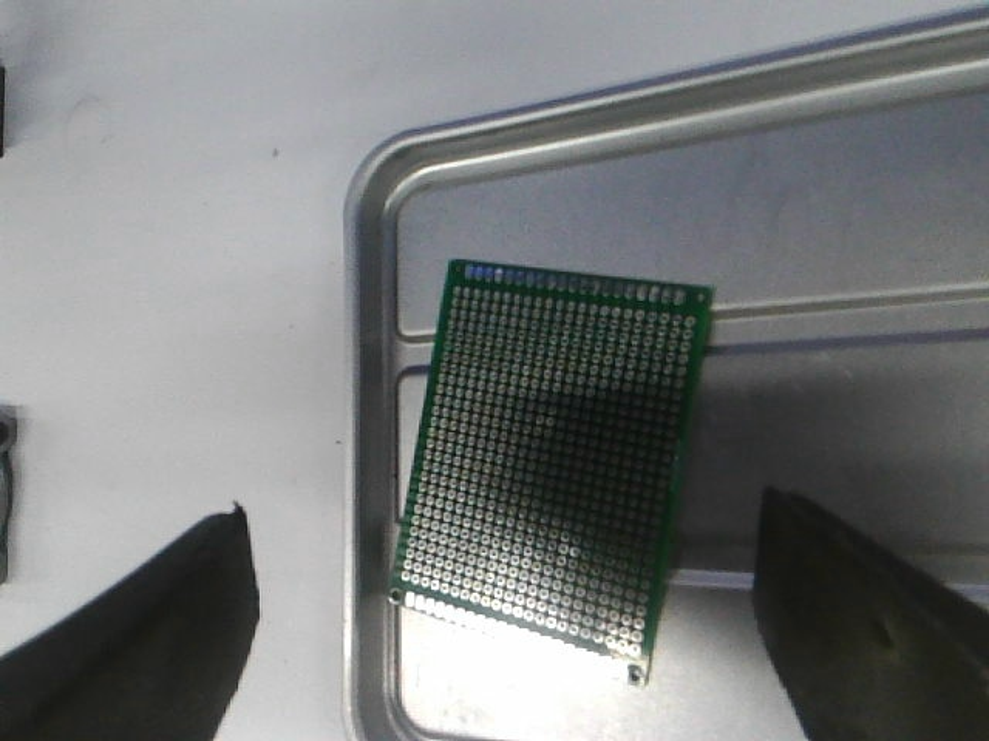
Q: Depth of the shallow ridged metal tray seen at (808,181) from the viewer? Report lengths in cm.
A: ~15 cm
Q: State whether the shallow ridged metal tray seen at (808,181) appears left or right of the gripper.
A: right
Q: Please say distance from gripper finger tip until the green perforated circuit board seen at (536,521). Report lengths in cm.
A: ~5 cm
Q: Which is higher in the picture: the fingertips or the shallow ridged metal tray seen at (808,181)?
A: the shallow ridged metal tray seen at (808,181)
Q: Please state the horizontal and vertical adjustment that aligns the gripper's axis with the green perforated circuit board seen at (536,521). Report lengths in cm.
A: 1 cm right, then 2 cm down
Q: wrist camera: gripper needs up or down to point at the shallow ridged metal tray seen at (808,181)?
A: up
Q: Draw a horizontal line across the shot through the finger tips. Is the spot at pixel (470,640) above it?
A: no
